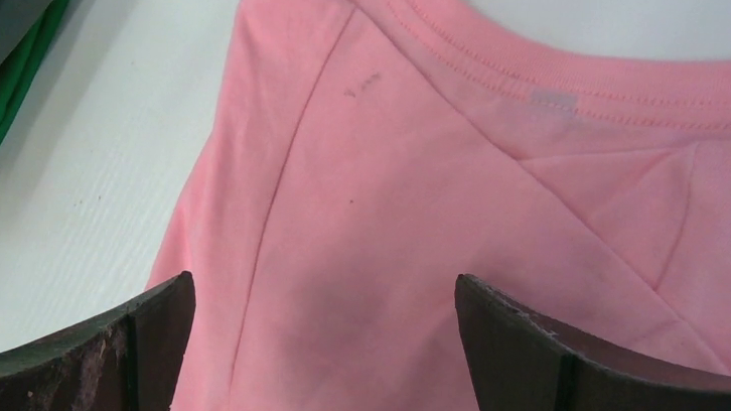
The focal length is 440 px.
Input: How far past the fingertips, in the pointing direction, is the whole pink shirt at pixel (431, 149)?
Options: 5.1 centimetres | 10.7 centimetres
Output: 5.1 centimetres
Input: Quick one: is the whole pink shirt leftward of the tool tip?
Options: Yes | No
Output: No
